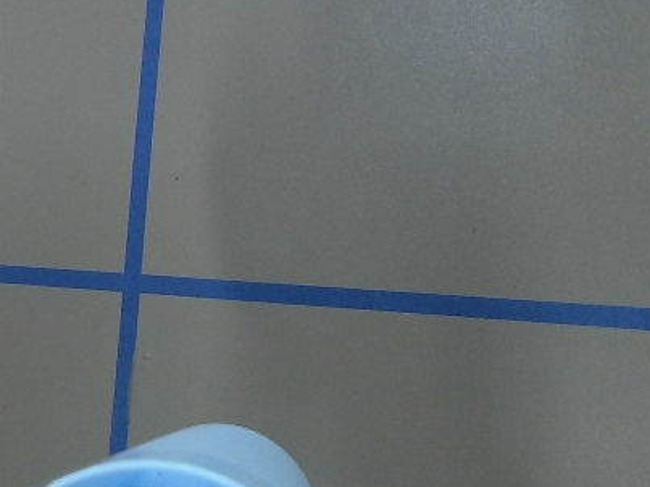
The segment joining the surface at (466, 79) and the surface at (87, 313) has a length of 231 mm.
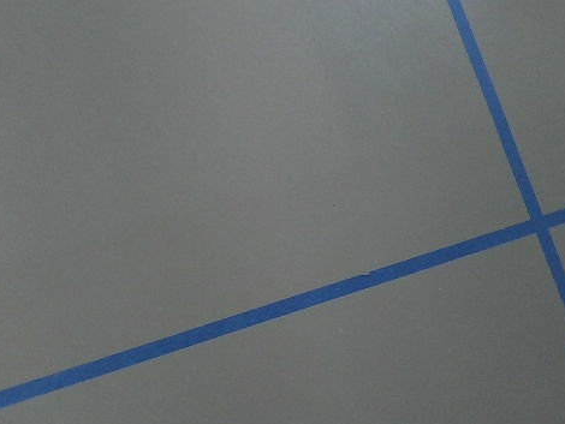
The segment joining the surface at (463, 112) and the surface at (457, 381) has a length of 190 mm.
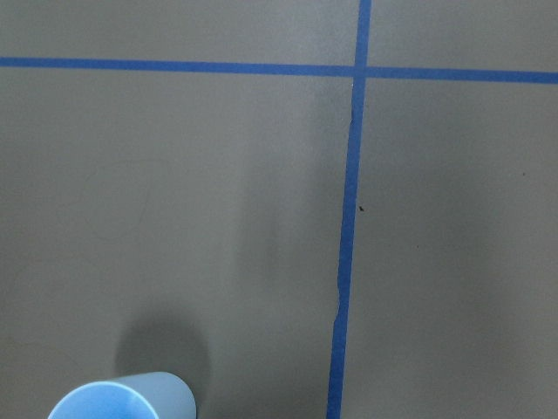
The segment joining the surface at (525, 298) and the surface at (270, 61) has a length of 276 mm.
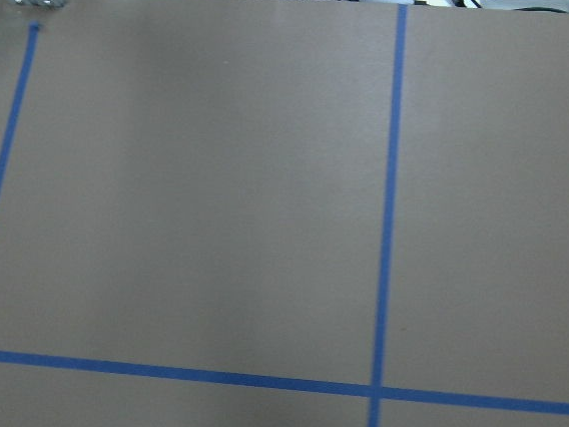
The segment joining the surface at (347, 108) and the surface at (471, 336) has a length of 252 mm.
